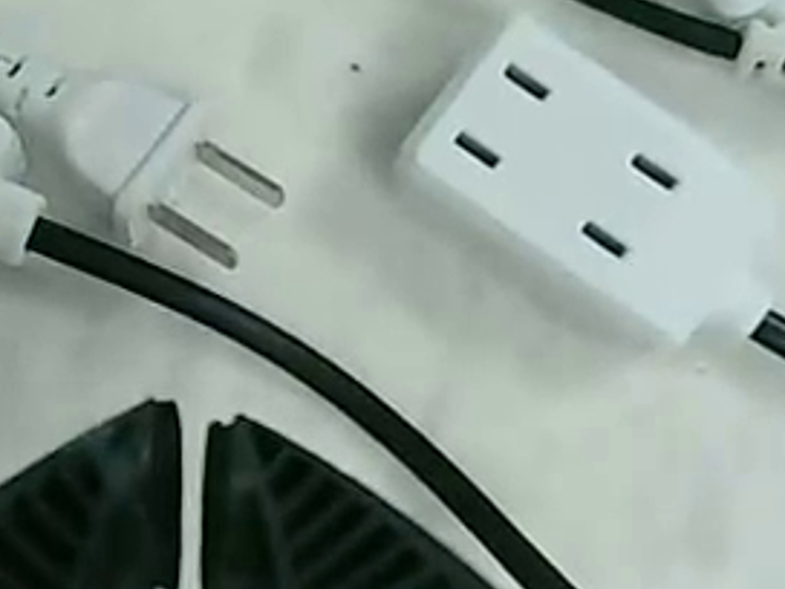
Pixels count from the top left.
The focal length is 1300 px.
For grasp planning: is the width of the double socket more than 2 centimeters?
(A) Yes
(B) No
(A)

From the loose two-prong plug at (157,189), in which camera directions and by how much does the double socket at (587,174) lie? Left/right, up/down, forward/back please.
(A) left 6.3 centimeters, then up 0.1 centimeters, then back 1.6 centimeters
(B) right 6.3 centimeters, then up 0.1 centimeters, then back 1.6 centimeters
(B)

